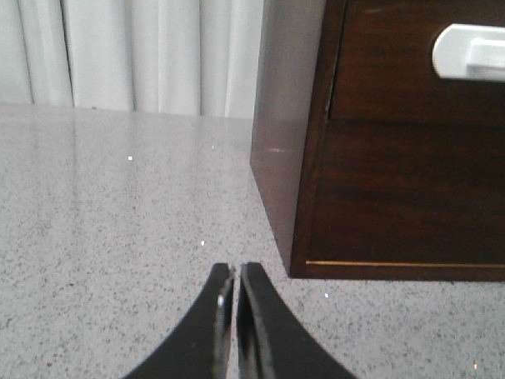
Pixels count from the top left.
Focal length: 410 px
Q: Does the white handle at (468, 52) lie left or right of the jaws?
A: Right, judging by the image.
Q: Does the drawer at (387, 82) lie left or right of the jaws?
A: Right, judging by the image.
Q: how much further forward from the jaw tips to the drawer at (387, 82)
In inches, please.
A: Around 6.2 inches forward.
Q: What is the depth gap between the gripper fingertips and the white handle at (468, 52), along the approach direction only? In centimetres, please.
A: About 15.5 centimetres, forward only.
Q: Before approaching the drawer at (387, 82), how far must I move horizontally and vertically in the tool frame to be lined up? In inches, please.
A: To center the drawer at (387, 82) on the tool axis, the gripper moves 3.7 inches right and 1.5 inches up.
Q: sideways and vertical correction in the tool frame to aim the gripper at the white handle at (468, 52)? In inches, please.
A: It's 5.4 inches right and 2.1 inches up in the gripper's frame.
